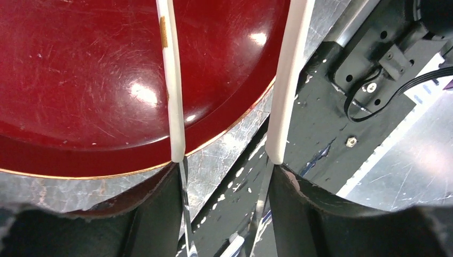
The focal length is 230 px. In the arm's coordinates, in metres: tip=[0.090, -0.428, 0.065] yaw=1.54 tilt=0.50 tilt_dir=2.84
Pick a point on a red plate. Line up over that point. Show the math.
Red plate: at (84, 121)
Where the gripper would land: (221, 139)
Offset right in the picture ≈ -0.101 m
Offset up in the picture ≈ 0.013 m
Picture right, in the arm's axes = (cos(yaw), sin(yaw)) = (cos(1.54), sin(1.54)) = (0.031, 1.000)
Picture up, in the arm's axes = (-sin(yaw), cos(yaw)) = (-1.000, 0.031)
Move = offset right × picture right + offset up × picture up = -0.101 × (0.031, 1.000) + 0.013 × (-1.000, 0.031) = (-0.016, -0.101) m
Target = tip + move = (0.090, -0.428) + (-0.016, -0.101) = (0.074, -0.529) m
Distance to move = √((-0.016)² + (-0.101)²) = 0.102 m
Lined up before moving (within 0.02 m)? 0.102 ≥ 0.02, so no
